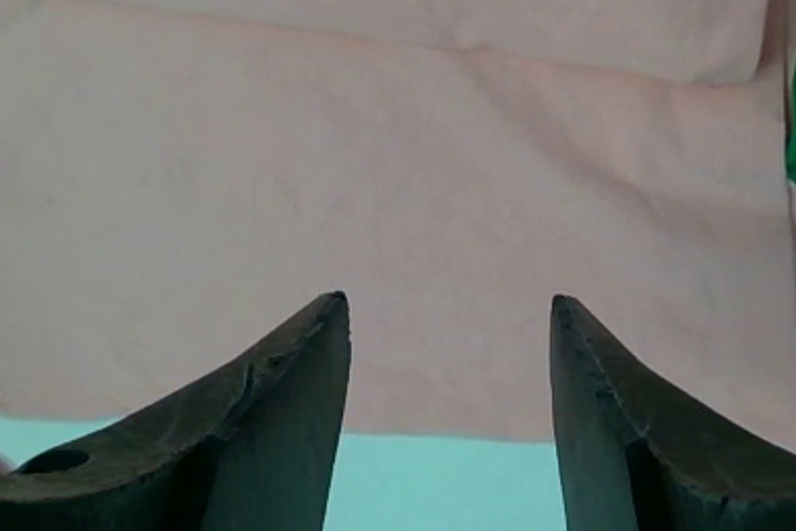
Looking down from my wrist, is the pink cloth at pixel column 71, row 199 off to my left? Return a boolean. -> true
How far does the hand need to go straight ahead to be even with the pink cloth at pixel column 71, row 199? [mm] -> 158 mm.
